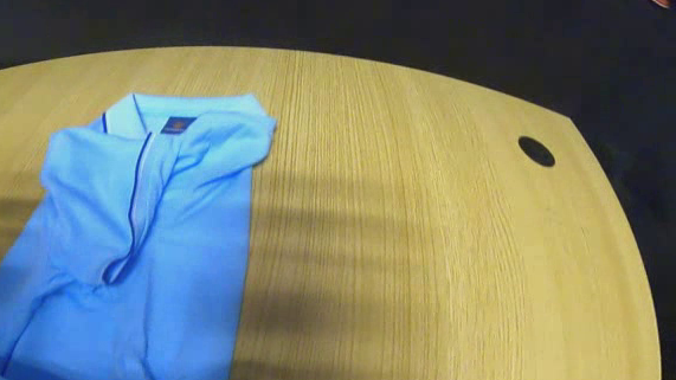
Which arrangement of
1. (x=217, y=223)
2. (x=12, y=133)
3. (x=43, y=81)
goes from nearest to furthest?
(x=217, y=223) → (x=12, y=133) → (x=43, y=81)

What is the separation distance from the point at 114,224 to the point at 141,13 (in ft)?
1.162

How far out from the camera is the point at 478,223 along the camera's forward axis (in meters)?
0.337

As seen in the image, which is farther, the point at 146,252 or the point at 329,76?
the point at 329,76

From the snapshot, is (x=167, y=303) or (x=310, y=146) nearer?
(x=167, y=303)

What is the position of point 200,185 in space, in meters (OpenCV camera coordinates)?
(-0.112, -0.007, 0.300)

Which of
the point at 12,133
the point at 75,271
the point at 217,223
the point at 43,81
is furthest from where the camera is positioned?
the point at 43,81

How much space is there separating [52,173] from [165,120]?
5.26 inches

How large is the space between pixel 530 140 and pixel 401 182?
0.250 metres

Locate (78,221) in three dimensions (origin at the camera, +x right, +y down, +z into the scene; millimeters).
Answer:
(-204, 20, 252)

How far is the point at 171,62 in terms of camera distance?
478mm

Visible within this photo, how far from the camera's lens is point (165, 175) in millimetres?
299

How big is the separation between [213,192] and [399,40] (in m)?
0.357

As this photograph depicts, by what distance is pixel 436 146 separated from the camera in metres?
0.408

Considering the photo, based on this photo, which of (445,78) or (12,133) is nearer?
(12,133)

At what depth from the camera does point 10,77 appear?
17.85 inches

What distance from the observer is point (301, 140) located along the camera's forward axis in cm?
37.6

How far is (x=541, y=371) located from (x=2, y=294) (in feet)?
1.422

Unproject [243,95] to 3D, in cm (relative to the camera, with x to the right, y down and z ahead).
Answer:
(-10.1, -12.9, 42.5)

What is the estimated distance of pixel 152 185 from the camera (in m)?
0.290

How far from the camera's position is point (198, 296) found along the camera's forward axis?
23.4 centimetres

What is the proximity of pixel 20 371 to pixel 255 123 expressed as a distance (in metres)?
0.311

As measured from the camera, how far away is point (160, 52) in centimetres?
49.8
